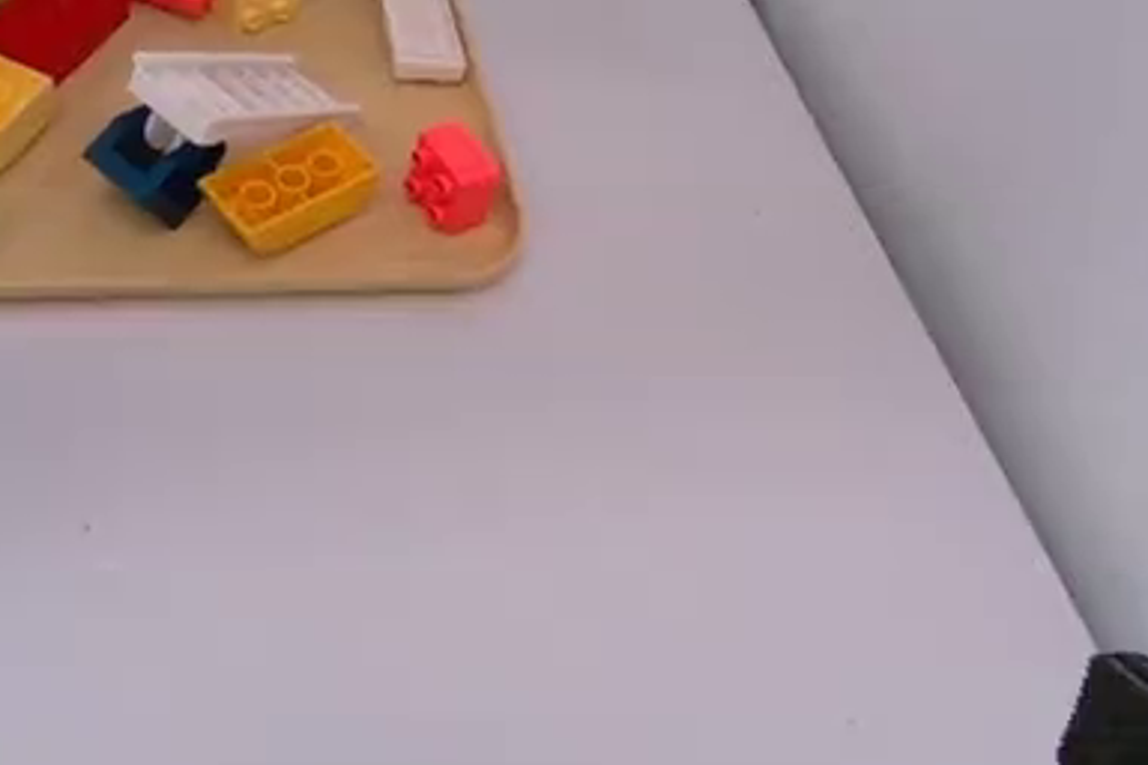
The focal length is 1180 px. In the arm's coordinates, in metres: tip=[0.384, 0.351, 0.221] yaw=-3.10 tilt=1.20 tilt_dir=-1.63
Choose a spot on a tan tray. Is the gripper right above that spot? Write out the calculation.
Tan tray: at (64, 237)
Spot straight below the gripper: below the picture
Gap right in the picture ≈ -0.111 m
Gap up in the picture ≈ 0.270 m
Picture right, in the arm's axes = (cos(yaw), sin(yaw)) = (cos(-3.10), sin(-3.10)) = (-0.999, -0.042)
Picture up, in the arm's axes = (-sin(yaw), cos(yaw)) = (0.042, -0.999)
Move = gap right × picture right + gap up × picture up = -0.111 × (-0.999, -0.042) + 0.270 × (0.042, -0.999) = (0.122, -0.265) m
Goal = tip + move = (0.384, 0.351) + (0.122, -0.265) = (0.506, 0.086) m
Distance to move = √(0.122² + (-0.265)²) = 0.292 m
Lined up (within 0.02 m)? 0.292 ≥ 0.02, so no
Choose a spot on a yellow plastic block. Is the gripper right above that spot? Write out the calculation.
Yellow plastic block: at (303, 186)
Spot straight below the gripper: below the picture
Gap right in the picture ≈ -0.028 m
Gap up in the picture ≈ 0.299 m
Picture right, in the arm's axes = (cos(yaw), sin(yaw)) = (cos(-3.10), sin(-3.10)) = (-0.999, -0.042)
Picture up, in the arm's axes = (-sin(yaw), cos(yaw)) = (0.042, -0.999)
Move = gap right × picture right + gap up × picture up = -0.028 × (-0.999, -0.042) + 0.299 × (0.042, -0.999) = (0.041, -0.298) m
Goal = tip + move = (0.384, 0.351) + (0.041, -0.298) = (0.425, 0.053) m
Distance to move = √(0.041² + (-0.298)²) = 0.301 m
Lined up (within 0.02 m)? 0.301 ≥ 0.02, so no
